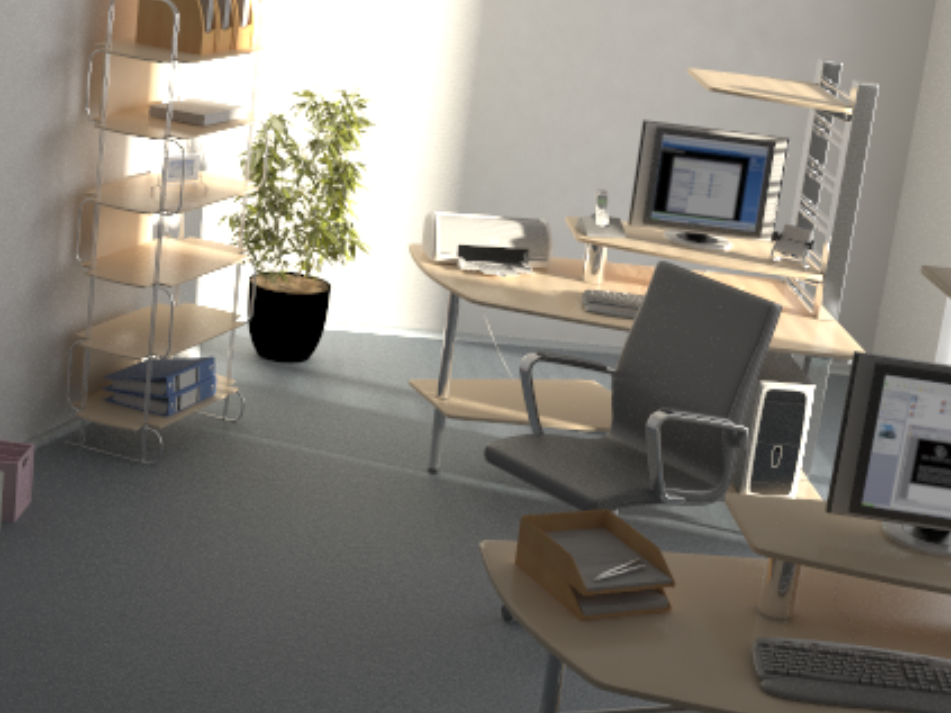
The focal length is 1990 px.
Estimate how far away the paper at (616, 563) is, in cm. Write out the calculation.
Opposite edges: (549, 535), (668, 583)
True size ≈ 28.1 cm
Size in pixels = √((668 - 549)² + (583 - 535)²) = 128 px
Distance = focal length × true size / size in pixels = 1990 × 28.1 / 128 = 436.9 cm
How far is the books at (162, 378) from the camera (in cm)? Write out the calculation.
Opposite edges: (106, 380), (215, 376)
True size ≈ 38.2 cm
Size in pixels = √((215 - 106)² + (380 - 376)²) = 109 px
Distance = focal length × true size / size in pixels = 1990 × 38.2 / 109 = 697.4 cm
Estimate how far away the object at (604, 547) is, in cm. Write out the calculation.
Opposite edges: (519, 563), (662, 552)
True size ≈ 31.3 cm
Size in pixels = √((662 - 519)² + (563 - 552)²) = 143 px
Distance = focal length × true size / size in pixels = 1990 × 31.3 / 143 = 435.6 cm
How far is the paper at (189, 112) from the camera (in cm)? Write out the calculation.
Opposite edges: (148, 107), (241, 118)
True size ≈ 32.1 cm
Size in pixels = √((241 - 148)² + (118 - 107)²) = 94 px
Distance = focal length × true size / size in pixels = 1990 × 32.1 / 94 = 679.6 cm
